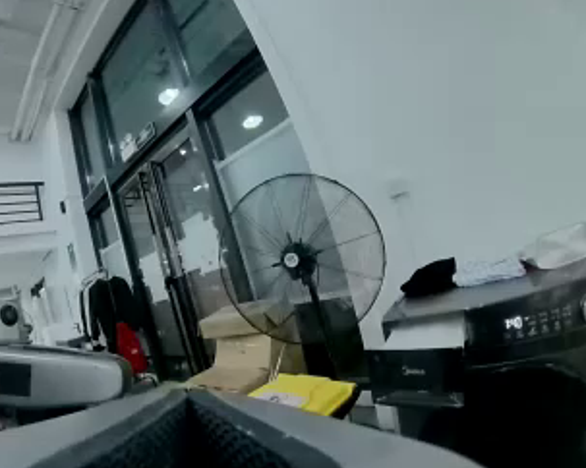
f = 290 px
So how far away from us is the spot at (37, 41) in this picture? I need it in feet. Just the number. 9.8
Which is closer to the camera if you compare the spot at (16, 269) and the spot at (147, 331)? spot at (147, 331)
Between the spot at (171, 43) and the spot at (459, 238), which is further from where the shot was taken? spot at (171, 43)
Estimate the depth separation of the spot at (254, 159) relative to the spot at (339, 283). I need it in feet. Just the number. 2.9
